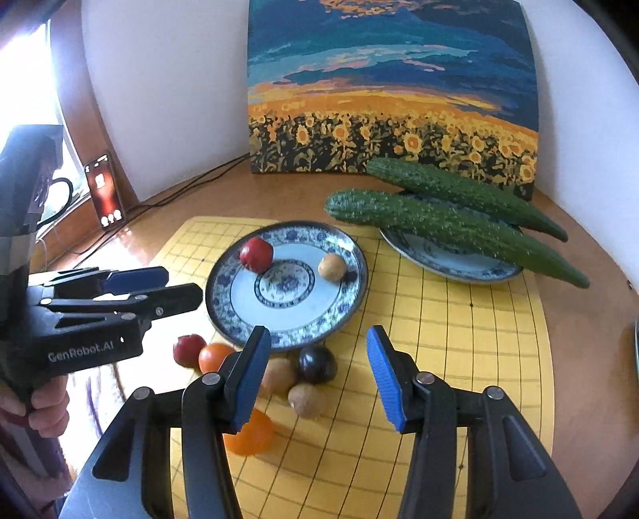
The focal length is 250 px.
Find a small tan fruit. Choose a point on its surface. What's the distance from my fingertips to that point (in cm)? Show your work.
Where the fingertips would meet: pixel (322, 334), depth ≈ 12.9 cm
Small tan fruit: pixel (331, 266), depth ≈ 20.3 cm
Forward = object depth − fingertip depth = 20.3 − 12.9 = 7.4 cm
Right of the fingertips ≈ 0.8 cm
Down from the fingertips ≈ -3.7 cm
Straight-line distance = √(forward² + right² + down²) = √(7.4² + 0.8² + (-3.7)²) = 8.3 cm
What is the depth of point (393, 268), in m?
0.22
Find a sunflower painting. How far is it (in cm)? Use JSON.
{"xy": [391, 88], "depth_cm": 28.0}
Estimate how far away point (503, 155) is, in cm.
26.9
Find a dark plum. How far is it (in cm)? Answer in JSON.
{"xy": [317, 363], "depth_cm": 14.5}
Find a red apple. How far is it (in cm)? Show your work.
Location: (256, 254)
Opposite edges: (242, 245), (270, 265)
Size in pixels = √((270 − 242)² + (265 − 245)²) = 34 px
Real size ≈ 3.2 cm
Depth = focal length × real size / size in pixels = 250 × 3.2 / 34 = 23.5 cm
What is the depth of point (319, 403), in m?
0.13
